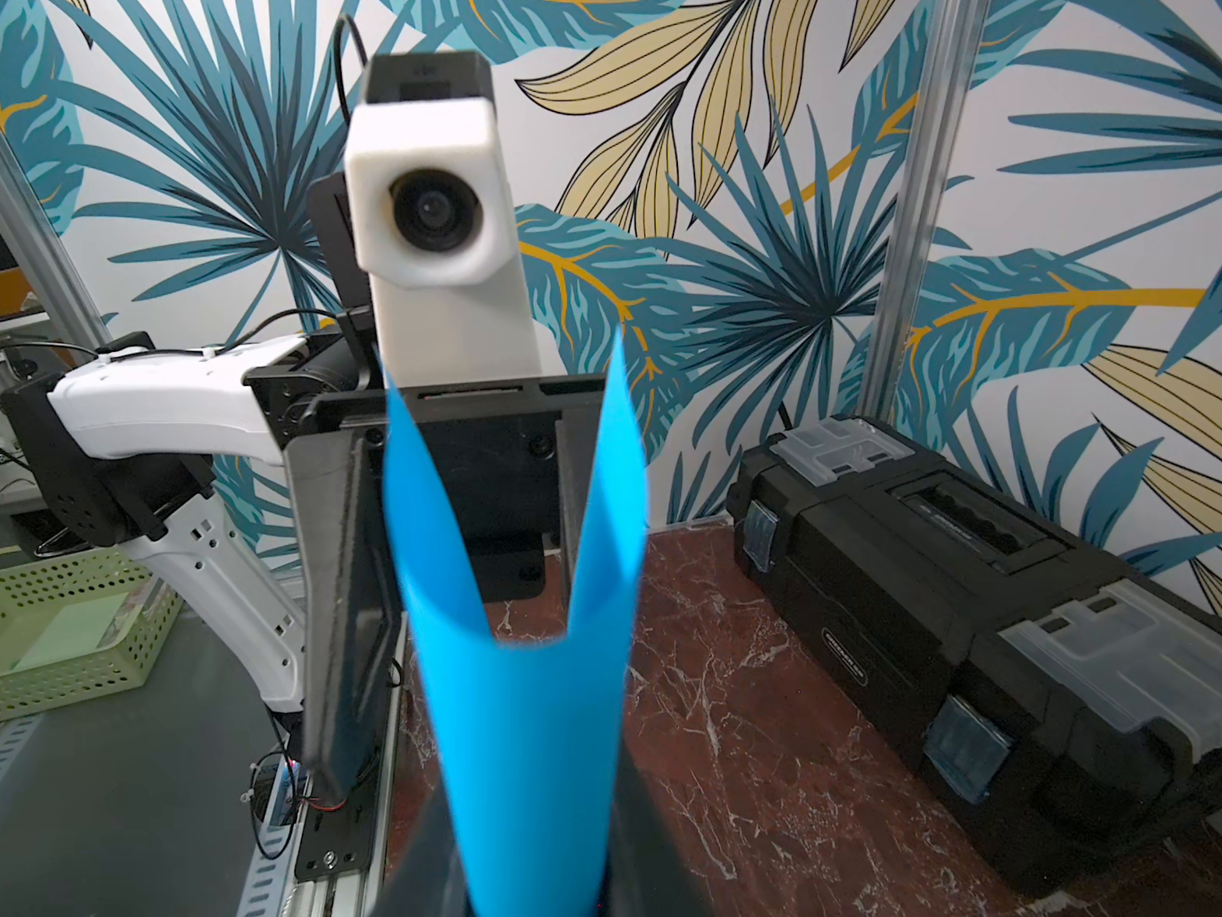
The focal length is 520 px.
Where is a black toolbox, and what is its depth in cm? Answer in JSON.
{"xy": [973, 614], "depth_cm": 41.9}
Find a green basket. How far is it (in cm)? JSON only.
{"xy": [19, 630], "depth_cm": 78.9}
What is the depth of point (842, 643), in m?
0.54
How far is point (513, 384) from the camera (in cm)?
16.2
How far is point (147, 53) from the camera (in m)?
0.51
